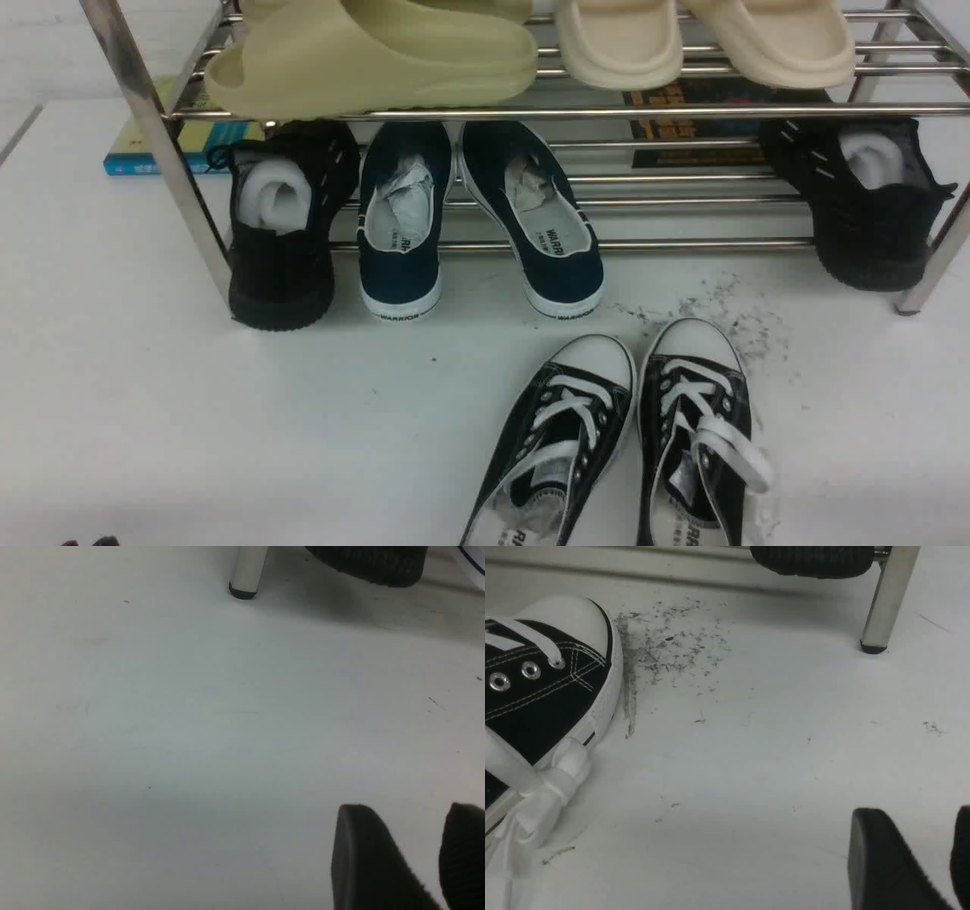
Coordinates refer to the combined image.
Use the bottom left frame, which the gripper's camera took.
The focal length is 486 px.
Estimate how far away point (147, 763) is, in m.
0.260
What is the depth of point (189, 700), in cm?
29.9
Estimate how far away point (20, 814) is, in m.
0.225
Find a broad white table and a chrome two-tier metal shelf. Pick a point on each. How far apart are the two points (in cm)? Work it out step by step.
Broad white table: pixel (118, 737), depth ~ 26.8 cm
Chrome two-tier metal shelf: pixel (250, 559), depth ~ 36.5 cm
Difference in the image plane ~ 15.1 cm
Depth difference = 36.5 - 26.8 = 9.7 cm
Straight-line distance = sqrt(difference in the image plane**2 + depth difference**2) = sqrt(15.1**2 + 9.7**2) = 17.9 cm
